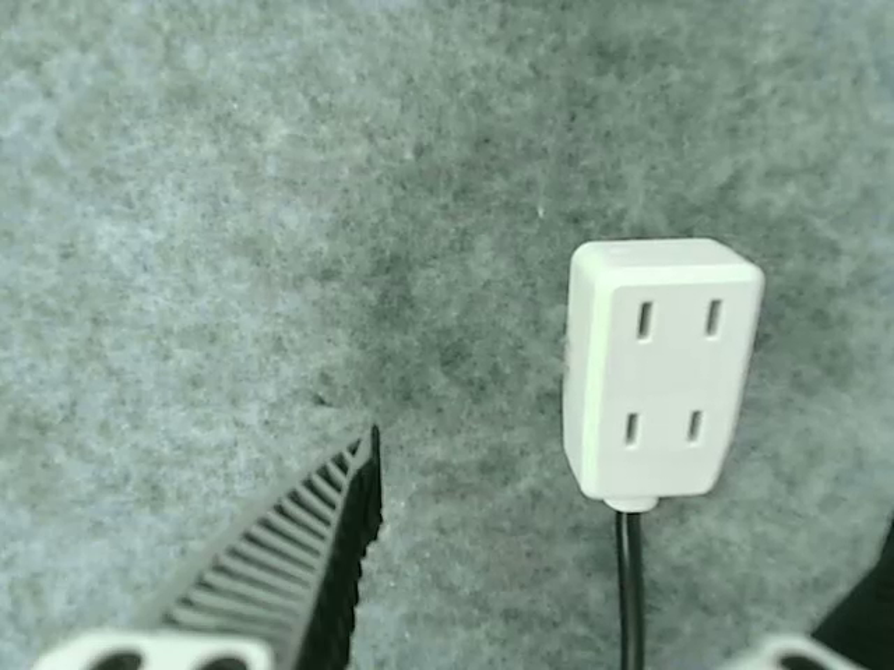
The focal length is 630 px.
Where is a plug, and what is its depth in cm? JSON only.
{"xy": [662, 310], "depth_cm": 9.9}
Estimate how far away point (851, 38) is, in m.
0.108
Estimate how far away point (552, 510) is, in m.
0.130
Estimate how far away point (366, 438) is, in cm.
11.6
